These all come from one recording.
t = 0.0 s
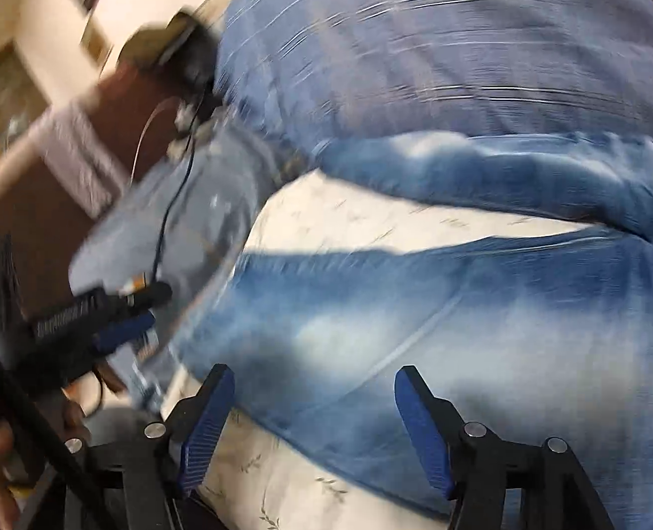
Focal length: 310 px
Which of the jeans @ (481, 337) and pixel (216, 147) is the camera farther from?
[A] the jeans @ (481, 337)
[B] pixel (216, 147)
B
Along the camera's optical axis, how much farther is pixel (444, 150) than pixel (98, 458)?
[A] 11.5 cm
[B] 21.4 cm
B
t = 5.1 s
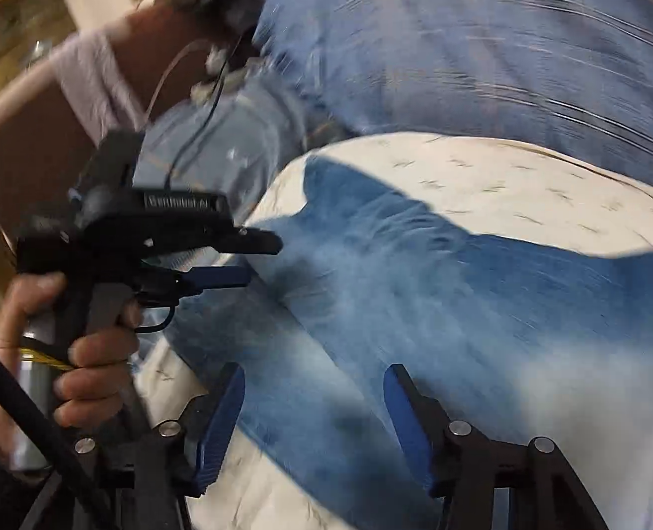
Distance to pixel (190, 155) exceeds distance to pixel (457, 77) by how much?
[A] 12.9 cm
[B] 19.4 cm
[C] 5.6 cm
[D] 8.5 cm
C
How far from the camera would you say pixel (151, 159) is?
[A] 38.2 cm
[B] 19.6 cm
A
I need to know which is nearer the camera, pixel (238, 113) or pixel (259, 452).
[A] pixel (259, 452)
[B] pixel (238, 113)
A
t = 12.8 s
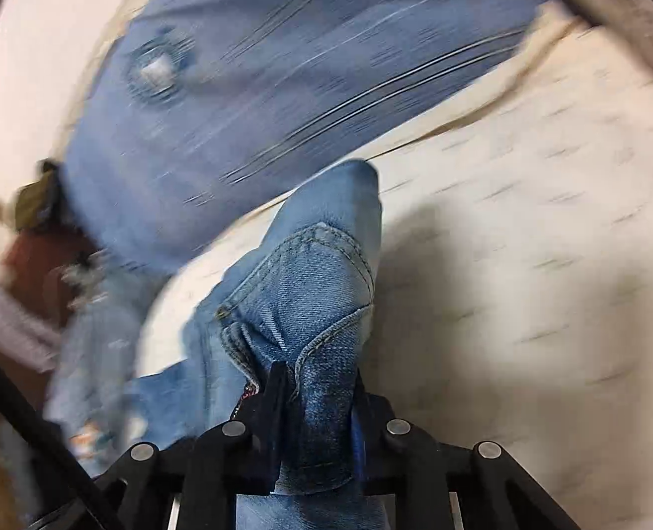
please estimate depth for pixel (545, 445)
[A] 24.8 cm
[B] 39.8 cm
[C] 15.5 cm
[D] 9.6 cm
D
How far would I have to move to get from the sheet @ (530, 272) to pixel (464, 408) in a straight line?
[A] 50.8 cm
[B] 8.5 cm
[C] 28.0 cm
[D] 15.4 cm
B
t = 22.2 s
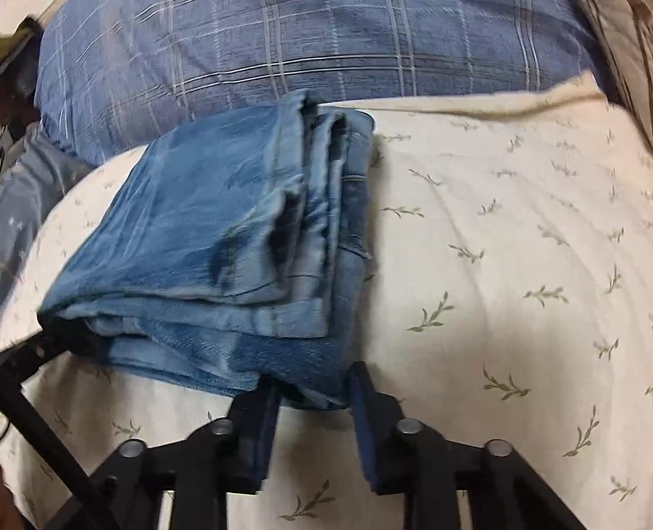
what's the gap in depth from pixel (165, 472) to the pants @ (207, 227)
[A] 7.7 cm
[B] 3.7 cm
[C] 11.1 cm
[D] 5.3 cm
A
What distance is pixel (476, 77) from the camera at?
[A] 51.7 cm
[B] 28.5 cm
B
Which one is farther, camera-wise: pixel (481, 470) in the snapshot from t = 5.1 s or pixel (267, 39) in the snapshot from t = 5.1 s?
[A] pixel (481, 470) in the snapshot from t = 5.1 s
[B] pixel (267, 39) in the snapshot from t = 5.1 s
B
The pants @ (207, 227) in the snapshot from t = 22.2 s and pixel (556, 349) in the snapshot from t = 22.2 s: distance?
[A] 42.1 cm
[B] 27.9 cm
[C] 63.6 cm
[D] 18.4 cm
D
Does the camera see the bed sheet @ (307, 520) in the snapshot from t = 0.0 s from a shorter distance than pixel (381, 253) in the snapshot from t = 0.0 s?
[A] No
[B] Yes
B
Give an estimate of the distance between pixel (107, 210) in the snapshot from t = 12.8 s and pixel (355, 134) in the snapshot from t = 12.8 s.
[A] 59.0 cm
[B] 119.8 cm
A
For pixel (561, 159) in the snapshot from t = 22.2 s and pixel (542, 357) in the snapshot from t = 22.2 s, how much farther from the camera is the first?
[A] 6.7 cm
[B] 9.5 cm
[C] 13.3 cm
B
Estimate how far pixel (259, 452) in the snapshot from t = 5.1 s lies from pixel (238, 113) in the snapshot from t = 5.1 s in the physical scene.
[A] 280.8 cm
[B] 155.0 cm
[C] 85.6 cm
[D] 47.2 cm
D
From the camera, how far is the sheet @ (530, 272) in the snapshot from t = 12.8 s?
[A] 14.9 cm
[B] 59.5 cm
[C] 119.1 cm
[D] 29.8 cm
A
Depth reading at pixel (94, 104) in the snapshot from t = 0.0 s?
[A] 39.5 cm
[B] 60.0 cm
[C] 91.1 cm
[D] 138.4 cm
B
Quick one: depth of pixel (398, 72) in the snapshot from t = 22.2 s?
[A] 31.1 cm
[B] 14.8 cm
A
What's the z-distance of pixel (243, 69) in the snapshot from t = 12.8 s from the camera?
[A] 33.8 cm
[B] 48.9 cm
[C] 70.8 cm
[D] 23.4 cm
A
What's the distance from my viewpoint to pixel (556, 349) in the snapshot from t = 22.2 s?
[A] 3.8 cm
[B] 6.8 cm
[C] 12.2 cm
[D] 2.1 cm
C
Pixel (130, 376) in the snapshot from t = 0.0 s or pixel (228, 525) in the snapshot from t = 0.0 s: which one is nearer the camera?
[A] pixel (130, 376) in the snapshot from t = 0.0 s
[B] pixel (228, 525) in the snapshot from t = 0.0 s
B
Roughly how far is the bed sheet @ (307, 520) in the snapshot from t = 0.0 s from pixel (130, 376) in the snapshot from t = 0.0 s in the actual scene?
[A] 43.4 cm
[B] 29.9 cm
B
